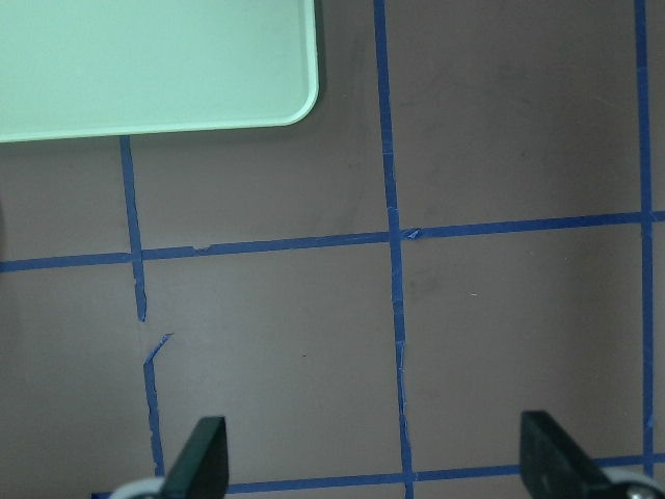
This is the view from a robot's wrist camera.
- how much distance between gripper fingers and the light-green tray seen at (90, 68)
- approximately 16.8 in
